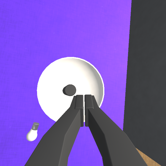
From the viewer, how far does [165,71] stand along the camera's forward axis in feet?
1.751

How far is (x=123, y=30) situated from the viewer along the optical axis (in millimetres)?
339

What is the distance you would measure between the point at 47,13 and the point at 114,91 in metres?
0.300

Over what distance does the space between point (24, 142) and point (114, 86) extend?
0.283 meters

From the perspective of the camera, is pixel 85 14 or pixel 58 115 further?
pixel 85 14

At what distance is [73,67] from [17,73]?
0.142 metres

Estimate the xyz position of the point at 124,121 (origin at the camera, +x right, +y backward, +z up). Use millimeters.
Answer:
(329, -781, -305)

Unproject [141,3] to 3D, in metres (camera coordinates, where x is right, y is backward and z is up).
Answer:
(0.470, -0.789, 0.634)

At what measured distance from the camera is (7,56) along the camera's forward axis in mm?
242

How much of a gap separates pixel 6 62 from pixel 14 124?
6.02 inches

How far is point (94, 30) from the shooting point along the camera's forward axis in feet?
1.018

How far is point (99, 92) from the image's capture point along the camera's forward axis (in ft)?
0.881

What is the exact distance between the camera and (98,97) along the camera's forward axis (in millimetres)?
266

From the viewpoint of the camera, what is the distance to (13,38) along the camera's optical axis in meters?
0.249

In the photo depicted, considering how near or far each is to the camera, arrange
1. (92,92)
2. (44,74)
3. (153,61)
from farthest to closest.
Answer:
(153,61)
(92,92)
(44,74)

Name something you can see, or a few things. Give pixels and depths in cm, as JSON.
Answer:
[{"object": "bowl", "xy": [65, 76], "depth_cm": 27.0}, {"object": "cylinder", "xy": [69, 90], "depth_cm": 19.9}, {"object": "bulb", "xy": [33, 132], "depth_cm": 22.4}]

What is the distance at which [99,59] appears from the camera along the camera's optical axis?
306mm

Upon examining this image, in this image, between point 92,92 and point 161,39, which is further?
point 161,39
